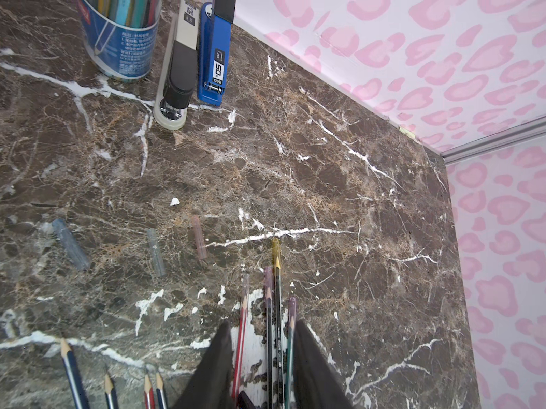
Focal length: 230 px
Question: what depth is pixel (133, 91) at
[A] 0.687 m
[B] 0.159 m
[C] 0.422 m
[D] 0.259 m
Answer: D

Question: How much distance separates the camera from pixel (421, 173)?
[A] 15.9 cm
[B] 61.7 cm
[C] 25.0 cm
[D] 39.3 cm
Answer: B

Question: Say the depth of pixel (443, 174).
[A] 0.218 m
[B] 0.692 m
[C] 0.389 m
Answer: B

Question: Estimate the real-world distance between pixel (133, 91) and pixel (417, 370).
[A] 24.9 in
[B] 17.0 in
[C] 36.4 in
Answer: A

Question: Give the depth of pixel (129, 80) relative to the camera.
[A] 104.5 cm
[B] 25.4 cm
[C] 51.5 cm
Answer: B

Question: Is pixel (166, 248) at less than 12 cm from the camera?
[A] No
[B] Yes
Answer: A

